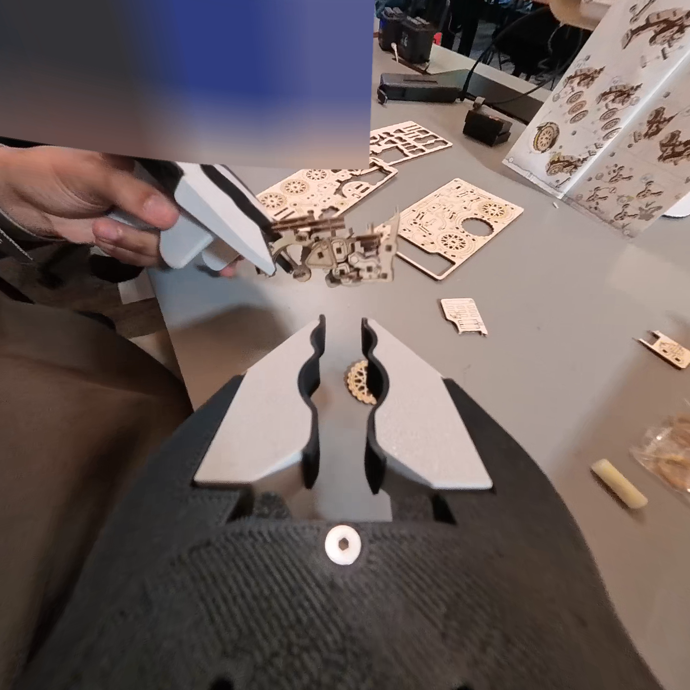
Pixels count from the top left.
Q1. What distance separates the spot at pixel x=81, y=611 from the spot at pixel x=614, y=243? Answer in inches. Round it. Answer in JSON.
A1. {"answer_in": 17}

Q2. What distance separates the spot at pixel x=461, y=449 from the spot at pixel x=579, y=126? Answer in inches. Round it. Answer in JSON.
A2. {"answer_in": 16}

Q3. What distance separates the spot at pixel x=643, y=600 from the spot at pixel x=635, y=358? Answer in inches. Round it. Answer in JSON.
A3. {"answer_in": 6}

